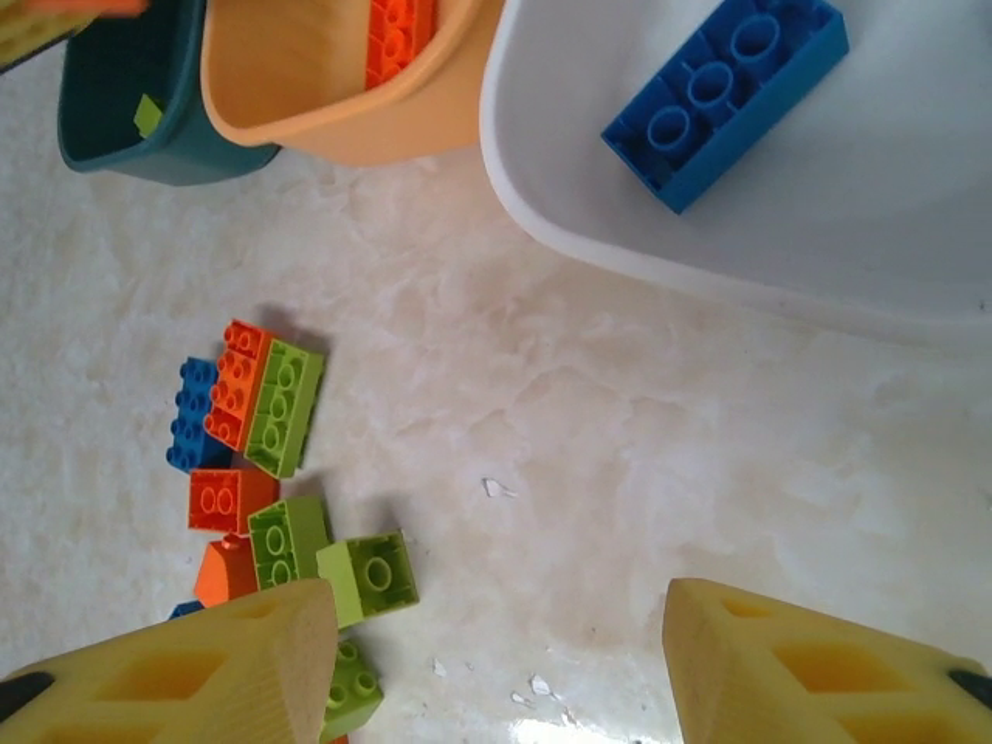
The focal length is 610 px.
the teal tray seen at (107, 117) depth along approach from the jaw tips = 345mm
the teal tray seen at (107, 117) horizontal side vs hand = left
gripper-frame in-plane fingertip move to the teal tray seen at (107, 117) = left by 243mm, then up by 56mm
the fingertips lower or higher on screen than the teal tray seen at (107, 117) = lower
